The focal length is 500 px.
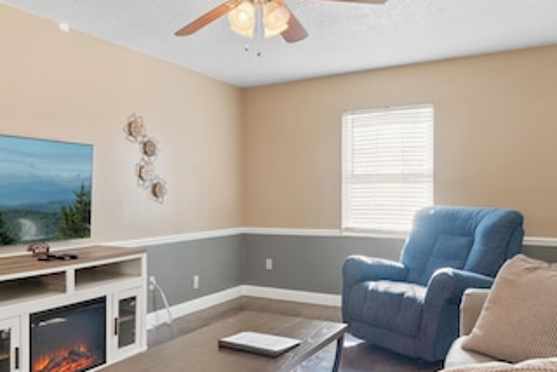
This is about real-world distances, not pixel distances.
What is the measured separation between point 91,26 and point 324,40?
1.83m

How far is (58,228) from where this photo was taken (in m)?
3.37

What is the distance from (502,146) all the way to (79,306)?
3730 mm

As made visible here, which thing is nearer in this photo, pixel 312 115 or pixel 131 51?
pixel 131 51

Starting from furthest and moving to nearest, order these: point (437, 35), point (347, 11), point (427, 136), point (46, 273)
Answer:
point (427, 136) > point (437, 35) > point (347, 11) > point (46, 273)

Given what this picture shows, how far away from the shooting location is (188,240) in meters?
4.86

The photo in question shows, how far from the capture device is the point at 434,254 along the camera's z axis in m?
4.24

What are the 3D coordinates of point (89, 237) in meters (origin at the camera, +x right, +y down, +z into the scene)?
(-1.47, 0.40, 3.70)

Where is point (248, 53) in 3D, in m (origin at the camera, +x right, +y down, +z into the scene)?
(-0.29, -1.16, 4.36)

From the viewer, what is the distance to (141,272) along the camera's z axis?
349 centimetres

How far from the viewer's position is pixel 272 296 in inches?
220

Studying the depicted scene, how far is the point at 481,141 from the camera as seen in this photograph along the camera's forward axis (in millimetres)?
4744

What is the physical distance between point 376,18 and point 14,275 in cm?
288

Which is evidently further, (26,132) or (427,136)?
(427,136)

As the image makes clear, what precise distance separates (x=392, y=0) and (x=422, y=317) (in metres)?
2.10

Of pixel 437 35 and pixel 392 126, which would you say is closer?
pixel 437 35

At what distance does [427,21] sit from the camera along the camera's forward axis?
375 cm

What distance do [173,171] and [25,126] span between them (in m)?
1.64

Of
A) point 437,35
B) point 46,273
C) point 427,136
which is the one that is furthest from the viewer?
point 427,136

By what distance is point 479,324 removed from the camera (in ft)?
7.90

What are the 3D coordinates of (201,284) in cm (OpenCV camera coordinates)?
(-81, 100, 504)

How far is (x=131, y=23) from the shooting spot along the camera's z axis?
11.5 feet

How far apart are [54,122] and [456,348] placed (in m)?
2.90
